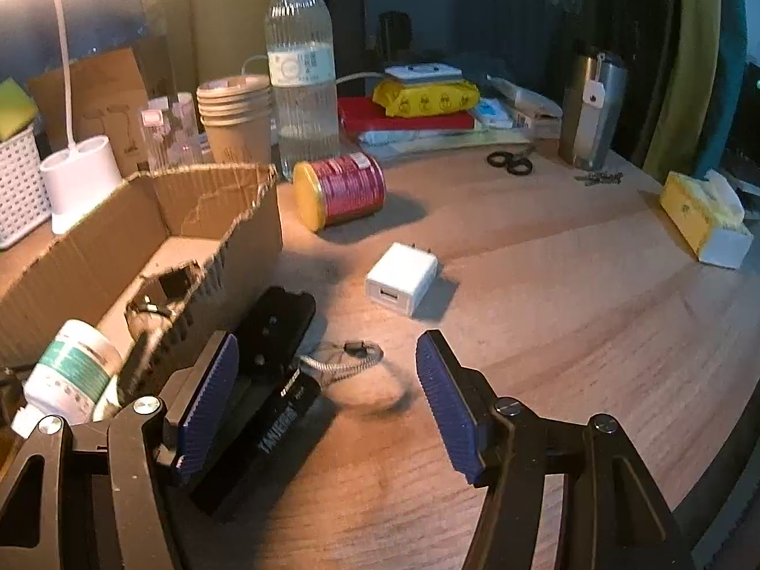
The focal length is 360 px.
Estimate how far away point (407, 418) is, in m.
0.162
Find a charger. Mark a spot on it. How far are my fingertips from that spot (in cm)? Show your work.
Where the fingertips would meet: at (329, 340), depth ≈ 12.9 cm
Charger: at (403, 278), depth ≈ 21.7 cm
Forward = object depth − fingertip depth = 21.7 − 12.9 = 8.8 cm
Right of the fingertips ≈ 4.6 cm
Down from the fingertips ≈ -1.4 cm
Straight-line distance = √(forward² + right² + down²) = √(8.8² + 4.6² + (-1.4)²) = 10.0 cm
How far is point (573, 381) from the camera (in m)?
0.161
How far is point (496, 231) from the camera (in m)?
0.283
